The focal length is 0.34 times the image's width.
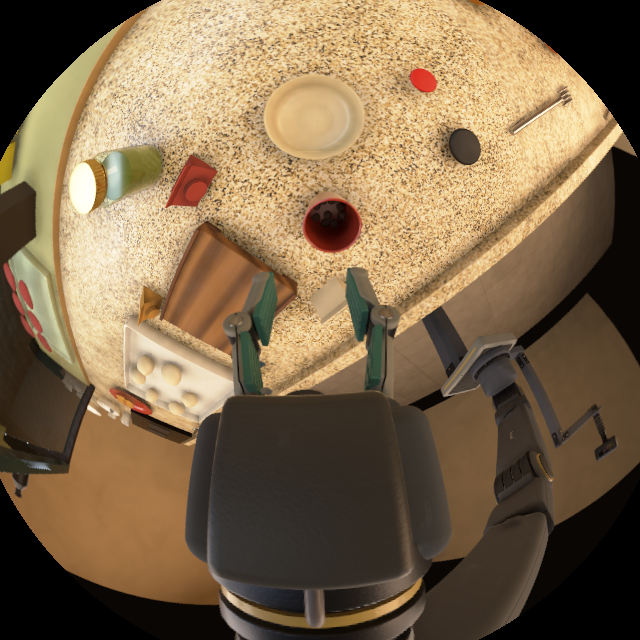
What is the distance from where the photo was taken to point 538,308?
1.711 metres

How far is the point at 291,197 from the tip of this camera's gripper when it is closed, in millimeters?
193

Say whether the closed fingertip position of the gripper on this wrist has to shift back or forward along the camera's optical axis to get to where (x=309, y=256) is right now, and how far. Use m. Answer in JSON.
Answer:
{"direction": "forward", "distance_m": 0.184}

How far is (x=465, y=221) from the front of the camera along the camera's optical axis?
272 millimetres

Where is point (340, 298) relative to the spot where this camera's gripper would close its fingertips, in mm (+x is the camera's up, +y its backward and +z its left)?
(18, -201, -38)

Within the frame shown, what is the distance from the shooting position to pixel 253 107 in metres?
0.162

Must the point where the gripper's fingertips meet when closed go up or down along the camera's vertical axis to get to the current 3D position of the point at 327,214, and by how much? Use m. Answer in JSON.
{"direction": "up", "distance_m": 0.121}

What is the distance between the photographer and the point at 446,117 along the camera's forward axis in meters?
0.162

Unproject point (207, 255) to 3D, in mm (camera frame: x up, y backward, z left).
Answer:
(93, -271, 161)

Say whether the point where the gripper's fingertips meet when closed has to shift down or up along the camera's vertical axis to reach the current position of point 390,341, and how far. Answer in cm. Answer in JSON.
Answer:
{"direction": "down", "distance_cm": 2.6}

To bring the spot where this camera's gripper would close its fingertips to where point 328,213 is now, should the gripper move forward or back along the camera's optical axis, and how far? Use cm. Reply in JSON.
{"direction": "forward", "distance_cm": 12.1}

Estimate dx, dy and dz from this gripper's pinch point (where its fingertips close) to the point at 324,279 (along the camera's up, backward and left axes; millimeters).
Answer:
(51, -214, -13)

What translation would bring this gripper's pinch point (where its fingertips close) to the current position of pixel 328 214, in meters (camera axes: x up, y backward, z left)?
(0.121, -0.121, -0.017)

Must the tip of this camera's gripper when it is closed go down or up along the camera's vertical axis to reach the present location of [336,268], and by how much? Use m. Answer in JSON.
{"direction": "up", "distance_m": 0.067}

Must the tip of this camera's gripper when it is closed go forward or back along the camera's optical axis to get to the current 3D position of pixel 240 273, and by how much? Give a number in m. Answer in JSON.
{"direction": "forward", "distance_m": 0.161}

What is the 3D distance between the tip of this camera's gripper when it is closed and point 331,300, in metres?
0.213

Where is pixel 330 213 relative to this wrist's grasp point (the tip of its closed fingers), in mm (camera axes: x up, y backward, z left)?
(123, -121, -19)
